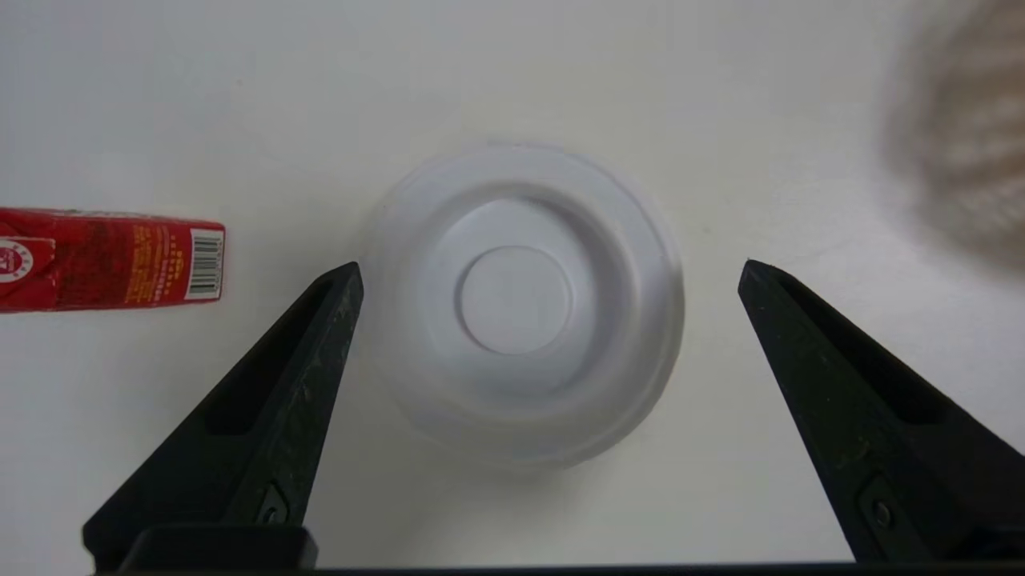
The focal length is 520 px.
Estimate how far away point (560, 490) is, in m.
0.20
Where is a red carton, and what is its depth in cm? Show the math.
Location: (109, 258)
Edges: (112, 213), (112, 309)
Size in pixels = 309 − 213 = 96 px
Actual size ≈ 3.2 cm
Depth = focal length × actual size / size in pixels = 520 × 3.2 / 96 = 17.3 cm
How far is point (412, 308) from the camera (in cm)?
19.7
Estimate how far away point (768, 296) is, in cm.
11.4
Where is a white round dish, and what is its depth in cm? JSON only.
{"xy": [516, 299], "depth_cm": 18.6}
